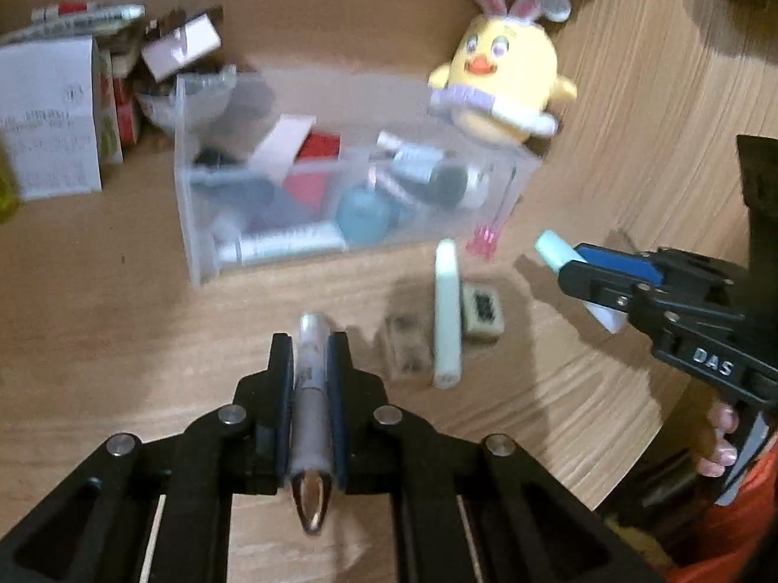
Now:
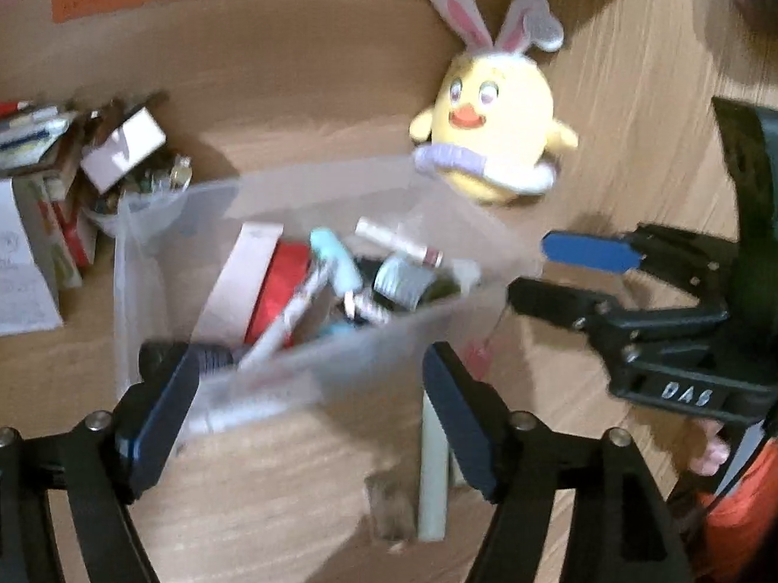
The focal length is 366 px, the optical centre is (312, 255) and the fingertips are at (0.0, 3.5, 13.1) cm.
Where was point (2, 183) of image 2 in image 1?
[81, 40]
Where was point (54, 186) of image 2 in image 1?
[119, 64]
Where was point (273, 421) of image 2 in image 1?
[297, 262]
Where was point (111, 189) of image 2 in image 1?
[165, 80]
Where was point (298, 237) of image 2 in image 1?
[328, 132]
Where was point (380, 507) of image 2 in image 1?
[398, 340]
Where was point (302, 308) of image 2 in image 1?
[333, 168]
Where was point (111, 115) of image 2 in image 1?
[173, 19]
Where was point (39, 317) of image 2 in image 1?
[79, 180]
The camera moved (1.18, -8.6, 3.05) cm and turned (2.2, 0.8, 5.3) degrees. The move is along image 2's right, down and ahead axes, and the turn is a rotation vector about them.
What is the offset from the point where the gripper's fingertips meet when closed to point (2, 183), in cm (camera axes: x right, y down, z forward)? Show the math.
In image 1: (81, 40)
Lens distortion: too large to triangulate
Estimated depth ~ 16.1 cm
Right of the camera ~ -19.1 cm
Down from the camera ~ -4.4 cm
From the fingertips = (right, down, depth) - fingertips = (-19.1, -4.4, 16.1) - (0.0, 3.5, 13.1) = (-19.1, -7.9, 3.0) cm
Would closing now pinch that exact spot? no
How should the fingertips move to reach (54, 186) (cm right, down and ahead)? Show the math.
In image 1: (119, 64)
Lens distortion: too large to triangulate
Estimated depth ~ 22.4 cm
Right of the camera ~ -19.6 cm
Down from the camera ~ -5.2 cm
From the fingertips = (right, down, depth) - fingertips = (-19.6, -5.2, 22.4) - (0.0, 3.5, 13.1) = (-19.6, -8.7, 9.3) cm
Would closing now pinch that exact spot? no
